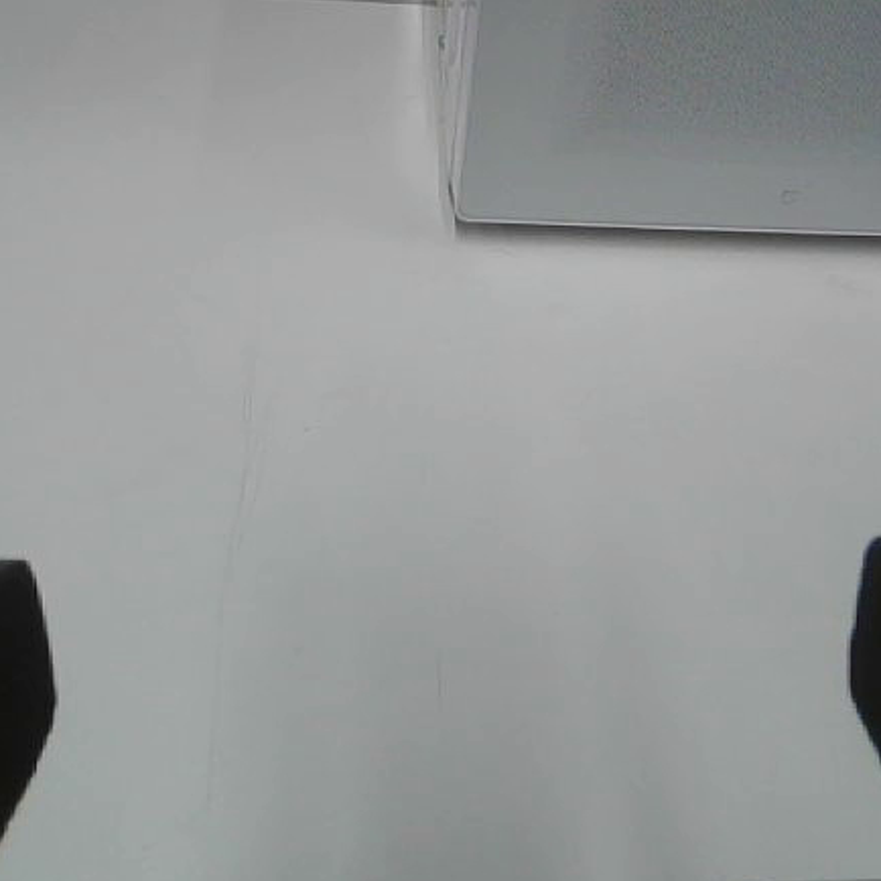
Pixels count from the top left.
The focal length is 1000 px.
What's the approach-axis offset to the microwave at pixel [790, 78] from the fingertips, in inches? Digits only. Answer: 15.5
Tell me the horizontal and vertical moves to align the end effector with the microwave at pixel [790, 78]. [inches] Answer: right 6.3 and up 1.4
